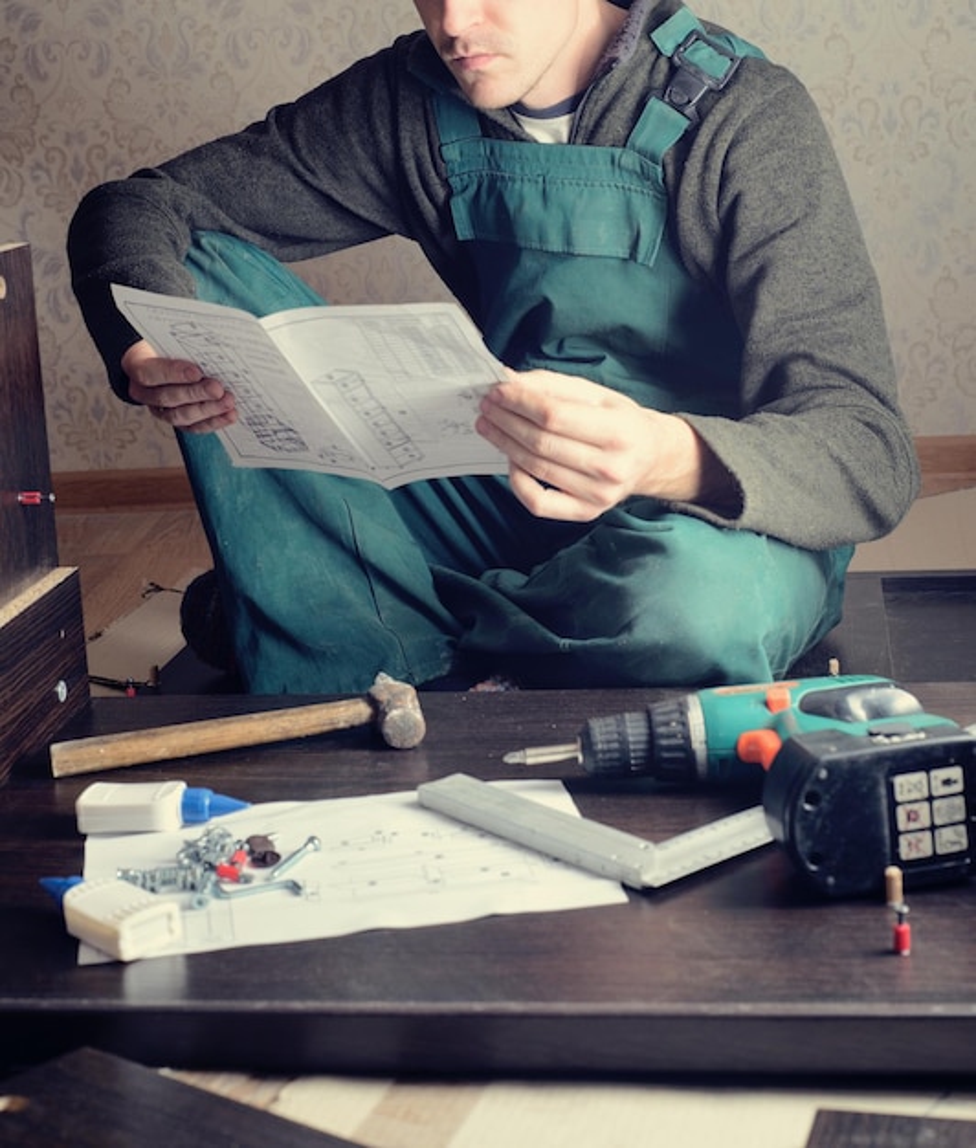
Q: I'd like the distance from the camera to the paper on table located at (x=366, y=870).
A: 137.9 cm
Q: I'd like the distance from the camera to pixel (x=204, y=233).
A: 203.0 cm
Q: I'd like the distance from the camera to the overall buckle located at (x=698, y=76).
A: 190.9 cm
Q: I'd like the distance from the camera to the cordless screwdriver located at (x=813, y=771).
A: 131.0 cm
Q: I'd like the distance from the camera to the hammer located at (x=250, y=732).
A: 156.5 cm
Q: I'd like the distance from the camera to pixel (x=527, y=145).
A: 195.5 cm
